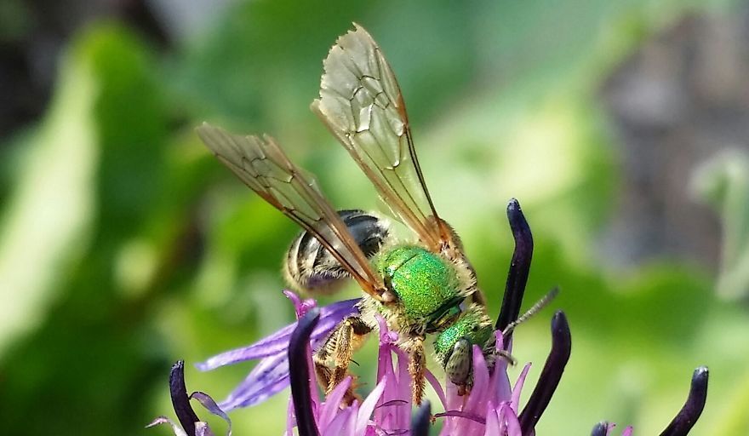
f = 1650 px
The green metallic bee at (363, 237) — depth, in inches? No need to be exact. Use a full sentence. The z-distance from the camera to the green metallic bee at (363, 237) is 2 in.
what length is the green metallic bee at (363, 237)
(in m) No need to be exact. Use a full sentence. The estimated length of the green metallic bee at (363, 237) is 0.01 m.
